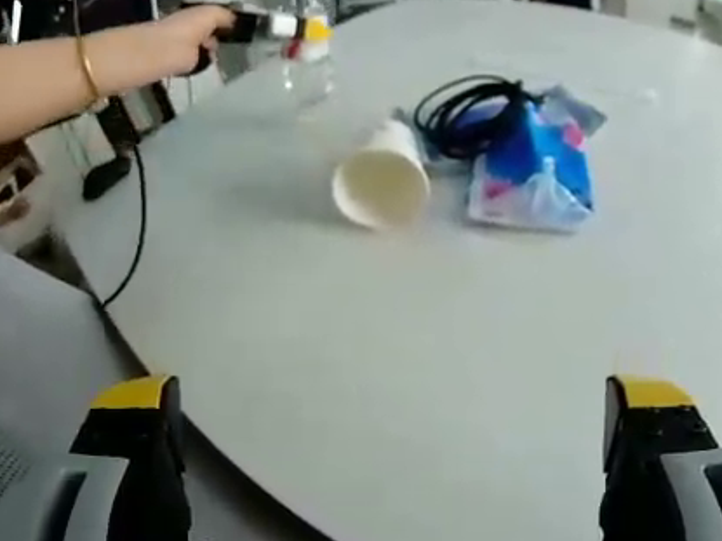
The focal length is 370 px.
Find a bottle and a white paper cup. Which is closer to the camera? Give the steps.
Bottle: pixel (307, 66), depth ≈ 40.0 cm
White paper cup: pixel (380, 188), depth ≈ 28.2 cm
Comparison: 28.2 < 40.0
Answer: white paper cup
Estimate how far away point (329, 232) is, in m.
0.299
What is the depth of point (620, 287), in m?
0.216
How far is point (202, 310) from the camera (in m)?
0.255
